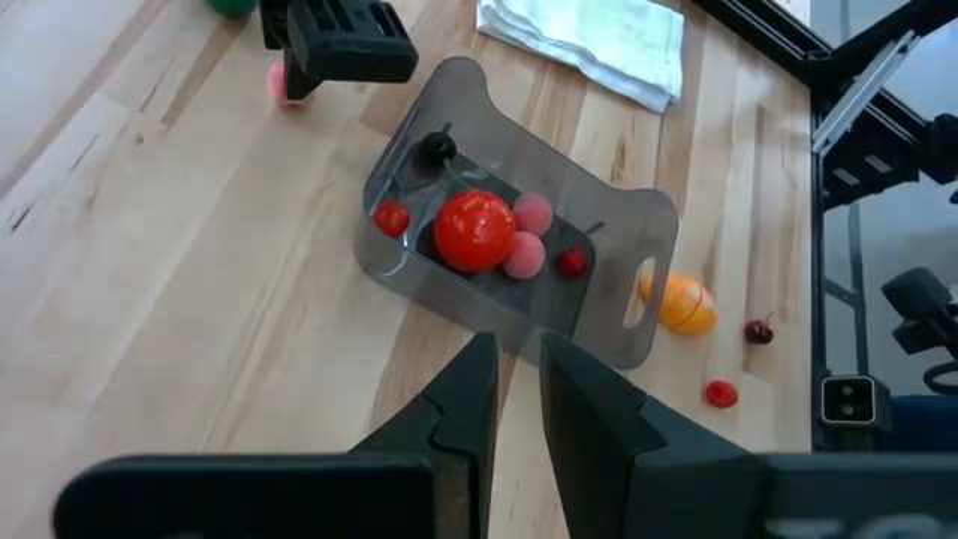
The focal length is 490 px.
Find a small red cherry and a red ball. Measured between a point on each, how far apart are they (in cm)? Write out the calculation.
Small red cherry: at (571, 261), depth ≈ 37.6 cm
Red ball: at (473, 229), depth ≈ 31.6 cm
Offset across the image ≈ 7.7 cm
Depth offset = 37.6 - 31.6 = 6.0 cm
Straight-line distance = √(offset across the image² + depth offset²) = √(7.7² + 6.0²) = 9.8 cm
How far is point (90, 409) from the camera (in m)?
0.244
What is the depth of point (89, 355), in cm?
25.0
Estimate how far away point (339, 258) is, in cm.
31.9
